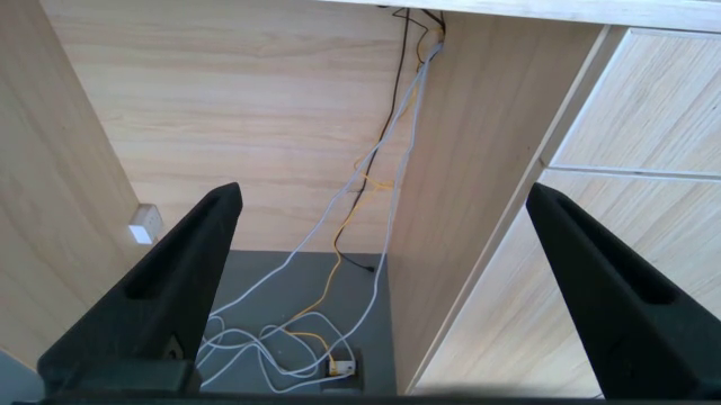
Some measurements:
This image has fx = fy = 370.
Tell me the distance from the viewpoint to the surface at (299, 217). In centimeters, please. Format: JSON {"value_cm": 113.9}
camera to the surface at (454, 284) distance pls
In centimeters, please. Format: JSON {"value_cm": 58.1}
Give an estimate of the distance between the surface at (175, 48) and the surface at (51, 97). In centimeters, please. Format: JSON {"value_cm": 25.2}
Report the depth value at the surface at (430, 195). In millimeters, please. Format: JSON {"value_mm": 745}
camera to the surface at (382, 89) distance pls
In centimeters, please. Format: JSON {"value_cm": 83.7}
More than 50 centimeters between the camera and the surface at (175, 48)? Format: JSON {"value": true}
